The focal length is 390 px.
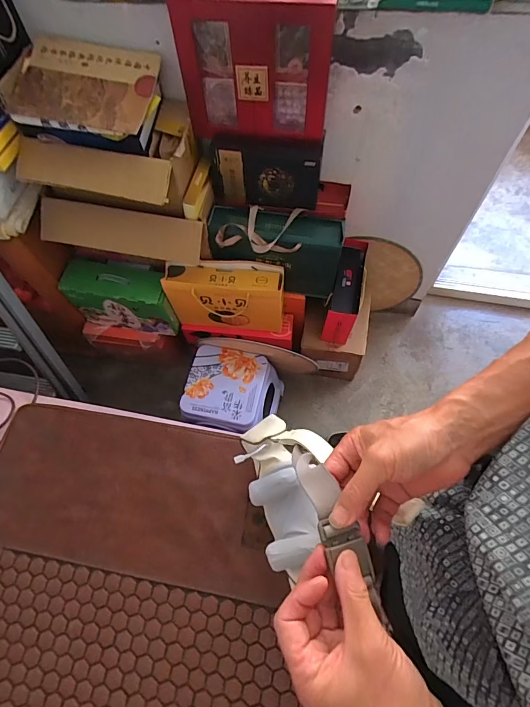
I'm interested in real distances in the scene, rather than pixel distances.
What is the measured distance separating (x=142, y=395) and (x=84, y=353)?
12.04 inches

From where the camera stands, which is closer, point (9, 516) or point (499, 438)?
point (499, 438)

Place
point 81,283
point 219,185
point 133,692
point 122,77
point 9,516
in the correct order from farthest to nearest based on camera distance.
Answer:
point 81,283
point 219,185
point 122,77
point 9,516
point 133,692

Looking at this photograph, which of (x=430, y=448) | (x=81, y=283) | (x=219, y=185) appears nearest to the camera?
(x=430, y=448)

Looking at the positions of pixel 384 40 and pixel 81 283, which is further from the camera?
pixel 81 283

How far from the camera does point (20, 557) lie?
74.0 centimetres

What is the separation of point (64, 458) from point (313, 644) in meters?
0.696

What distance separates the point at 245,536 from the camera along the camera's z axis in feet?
2.427

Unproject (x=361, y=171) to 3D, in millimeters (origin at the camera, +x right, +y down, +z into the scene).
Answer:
(265, -503, 1066)

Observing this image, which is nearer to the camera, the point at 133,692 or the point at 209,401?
the point at 133,692

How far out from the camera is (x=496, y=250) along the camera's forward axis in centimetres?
179.1

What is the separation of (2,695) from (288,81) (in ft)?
4.249

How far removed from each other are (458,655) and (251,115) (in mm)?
1013

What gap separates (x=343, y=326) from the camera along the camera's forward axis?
3.987ft

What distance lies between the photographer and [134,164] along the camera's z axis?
0.874m

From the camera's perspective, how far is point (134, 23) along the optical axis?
0.839 metres

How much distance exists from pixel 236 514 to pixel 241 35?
0.953 metres

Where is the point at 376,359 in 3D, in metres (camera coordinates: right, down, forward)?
(0.443, 0.024, 1.550)

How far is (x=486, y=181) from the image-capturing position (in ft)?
3.469

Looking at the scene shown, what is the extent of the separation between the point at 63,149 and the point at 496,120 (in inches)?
39.47

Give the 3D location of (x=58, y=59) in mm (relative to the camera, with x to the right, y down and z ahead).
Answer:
(-471, -672, 870)

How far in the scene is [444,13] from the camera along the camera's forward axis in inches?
28.56

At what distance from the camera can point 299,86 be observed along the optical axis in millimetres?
850
